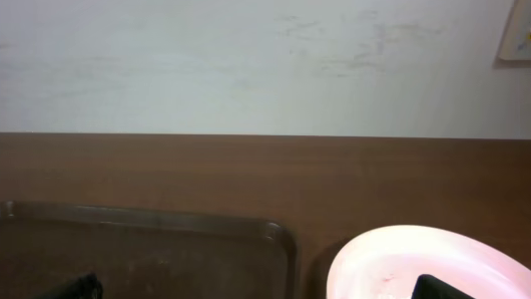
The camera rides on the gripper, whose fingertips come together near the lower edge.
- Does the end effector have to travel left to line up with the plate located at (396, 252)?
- no
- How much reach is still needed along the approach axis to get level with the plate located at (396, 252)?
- Along the gripper's pointing direction, the plate located at (396, 252) lies ahead of the fingertips by 0.190 metres.
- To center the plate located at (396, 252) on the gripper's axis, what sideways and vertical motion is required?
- Aligning the claw with the plate located at (396, 252) in the gripper's frame takes 0.141 metres right and 0.138 metres down.
